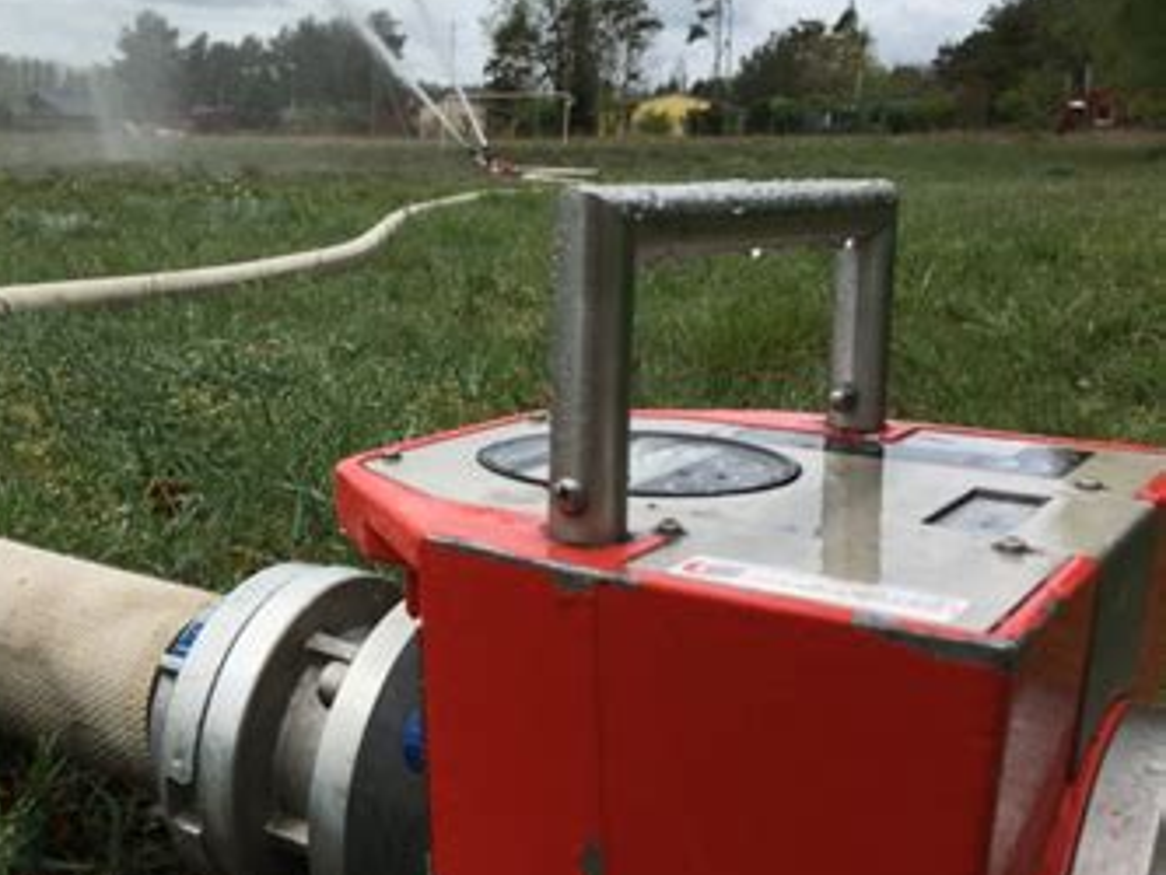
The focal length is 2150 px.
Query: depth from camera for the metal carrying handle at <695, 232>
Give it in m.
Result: 0.61
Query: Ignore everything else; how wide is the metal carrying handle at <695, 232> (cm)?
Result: 11
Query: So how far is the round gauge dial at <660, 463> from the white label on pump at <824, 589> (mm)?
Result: 129
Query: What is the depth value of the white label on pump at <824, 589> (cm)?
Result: 56
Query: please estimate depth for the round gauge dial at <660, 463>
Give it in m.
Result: 0.69
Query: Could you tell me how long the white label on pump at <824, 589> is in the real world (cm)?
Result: 8
